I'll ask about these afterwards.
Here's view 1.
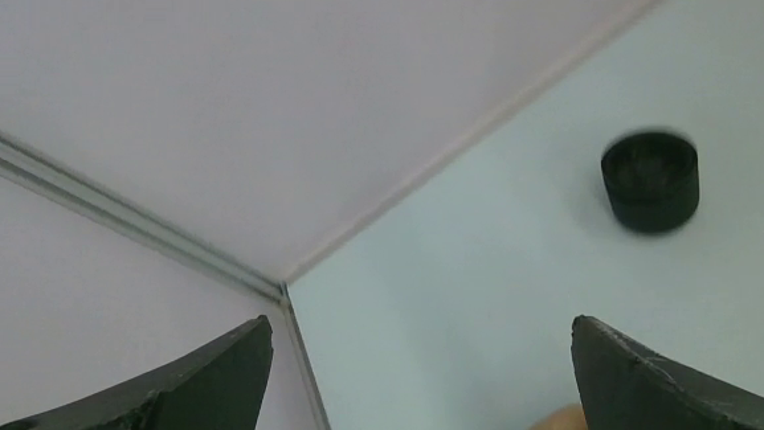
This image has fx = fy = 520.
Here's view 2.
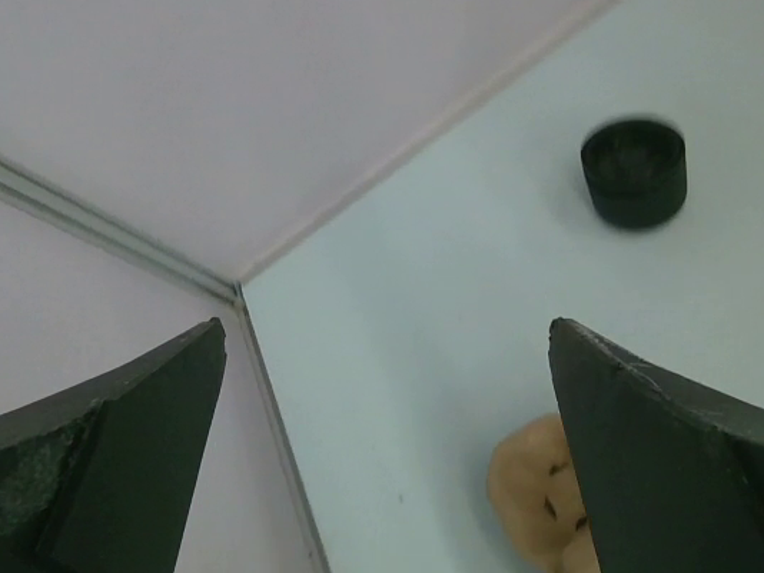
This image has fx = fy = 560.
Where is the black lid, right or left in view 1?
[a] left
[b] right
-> [b] right
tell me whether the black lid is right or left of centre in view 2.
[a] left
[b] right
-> [b] right
